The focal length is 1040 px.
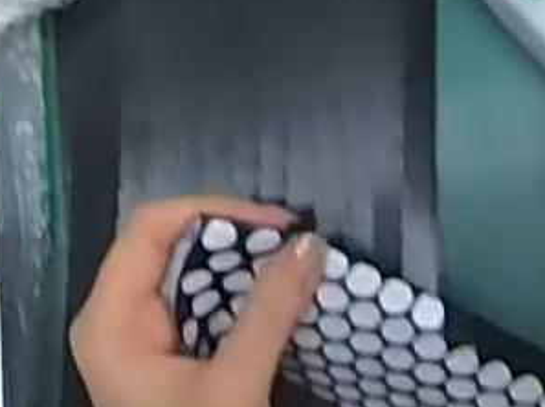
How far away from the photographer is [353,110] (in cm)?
35.7

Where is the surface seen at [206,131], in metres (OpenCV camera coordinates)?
(-0.023, -0.025, 0.361)

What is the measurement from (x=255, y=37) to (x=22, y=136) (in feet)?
0.281

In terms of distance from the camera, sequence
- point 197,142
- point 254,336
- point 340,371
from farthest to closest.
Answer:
point 197,142, point 340,371, point 254,336

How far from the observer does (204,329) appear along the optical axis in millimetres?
316

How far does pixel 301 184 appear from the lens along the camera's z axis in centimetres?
35.6

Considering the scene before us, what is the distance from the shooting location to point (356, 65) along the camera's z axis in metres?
0.357

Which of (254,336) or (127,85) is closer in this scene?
(254,336)

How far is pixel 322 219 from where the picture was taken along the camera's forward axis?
354mm

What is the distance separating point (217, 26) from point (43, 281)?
4.22 inches

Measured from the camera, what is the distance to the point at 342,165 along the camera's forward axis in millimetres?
355

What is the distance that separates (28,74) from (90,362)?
0.109 m

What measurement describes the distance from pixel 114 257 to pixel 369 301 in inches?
2.90

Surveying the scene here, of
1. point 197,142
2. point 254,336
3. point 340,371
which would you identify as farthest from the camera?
point 197,142

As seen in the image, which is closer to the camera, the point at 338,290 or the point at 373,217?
the point at 338,290

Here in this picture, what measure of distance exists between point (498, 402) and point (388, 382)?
0.034 m

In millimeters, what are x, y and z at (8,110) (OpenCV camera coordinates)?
(-87, -31, 349)

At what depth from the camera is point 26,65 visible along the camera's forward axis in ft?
1.172

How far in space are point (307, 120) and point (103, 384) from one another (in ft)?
0.375

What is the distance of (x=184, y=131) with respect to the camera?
361 millimetres

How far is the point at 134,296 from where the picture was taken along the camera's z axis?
0.985 ft

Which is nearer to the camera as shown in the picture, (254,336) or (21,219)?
(254,336)

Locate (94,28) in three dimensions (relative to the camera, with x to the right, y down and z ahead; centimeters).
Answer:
(-6.3, -6.2, 36.9)
